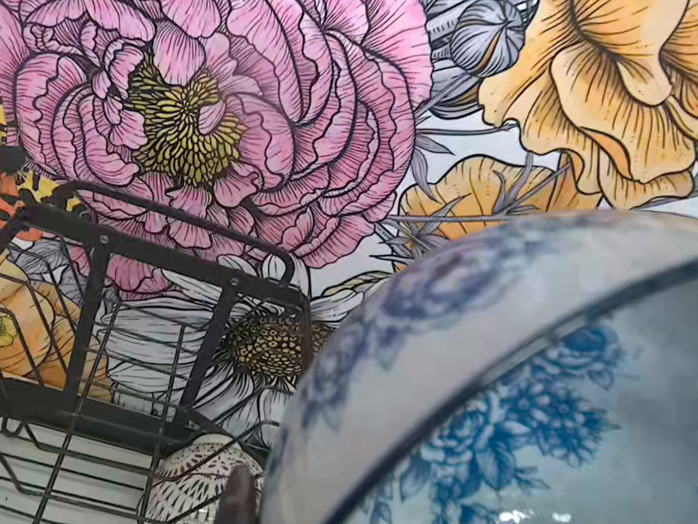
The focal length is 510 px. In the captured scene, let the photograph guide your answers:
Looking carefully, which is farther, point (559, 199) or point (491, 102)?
point (559, 199)

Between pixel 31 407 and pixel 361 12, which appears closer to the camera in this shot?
pixel 361 12

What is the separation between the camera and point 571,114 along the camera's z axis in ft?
1.315

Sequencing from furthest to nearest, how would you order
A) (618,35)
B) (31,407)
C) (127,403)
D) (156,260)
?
1. (127,403)
2. (31,407)
3. (618,35)
4. (156,260)

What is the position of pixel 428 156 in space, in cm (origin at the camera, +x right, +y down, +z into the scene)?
(5.9, -7.9, 40.7)

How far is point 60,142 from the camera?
36.6cm

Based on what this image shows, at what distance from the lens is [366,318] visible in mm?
87

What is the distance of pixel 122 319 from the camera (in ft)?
1.542

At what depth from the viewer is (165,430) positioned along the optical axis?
45.1cm

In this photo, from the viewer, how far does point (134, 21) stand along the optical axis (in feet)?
1.068

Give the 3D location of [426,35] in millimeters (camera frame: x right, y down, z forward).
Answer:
(52, -150, 357)

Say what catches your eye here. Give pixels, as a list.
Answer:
- dark-and-white bowl (194, 492)

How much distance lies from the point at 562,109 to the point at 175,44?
0.951 feet

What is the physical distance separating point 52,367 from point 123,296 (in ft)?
0.416

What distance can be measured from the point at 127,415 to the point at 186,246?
0.493 feet

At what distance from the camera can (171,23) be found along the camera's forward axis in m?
0.330

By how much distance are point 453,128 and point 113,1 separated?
0.864 ft

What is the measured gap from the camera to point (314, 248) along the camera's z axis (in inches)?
17.47
